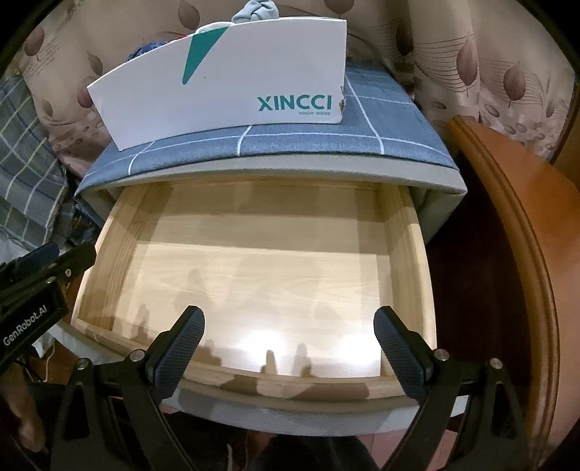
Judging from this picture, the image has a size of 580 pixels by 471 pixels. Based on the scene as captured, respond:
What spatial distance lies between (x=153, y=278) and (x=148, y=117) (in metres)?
0.217

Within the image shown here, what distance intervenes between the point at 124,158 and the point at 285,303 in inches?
10.36

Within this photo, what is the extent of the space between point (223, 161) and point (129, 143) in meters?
0.166

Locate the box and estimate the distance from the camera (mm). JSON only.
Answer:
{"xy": [225, 73], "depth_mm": 155}

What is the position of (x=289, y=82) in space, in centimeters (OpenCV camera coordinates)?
(0.0, -14.9, 16.6)

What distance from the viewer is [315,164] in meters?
0.176

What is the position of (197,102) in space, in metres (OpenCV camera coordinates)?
(-0.095, -0.147, 0.182)

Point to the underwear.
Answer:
[255,10]

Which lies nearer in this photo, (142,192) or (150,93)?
(150,93)

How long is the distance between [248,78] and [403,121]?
179 mm

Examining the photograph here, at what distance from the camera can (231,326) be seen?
248mm

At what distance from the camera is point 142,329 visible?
243 millimetres

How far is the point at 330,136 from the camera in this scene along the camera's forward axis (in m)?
0.186

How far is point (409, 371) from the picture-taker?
0.218ft

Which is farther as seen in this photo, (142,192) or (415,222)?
(142,192)

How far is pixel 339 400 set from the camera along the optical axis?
14.6 centimetres

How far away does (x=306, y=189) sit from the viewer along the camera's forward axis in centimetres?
34.3

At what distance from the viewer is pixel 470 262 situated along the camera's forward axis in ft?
0.681

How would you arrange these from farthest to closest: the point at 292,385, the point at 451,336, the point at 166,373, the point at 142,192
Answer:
the point at 142,192
the point at 451,336
the point at 292,385
the point at 166,373
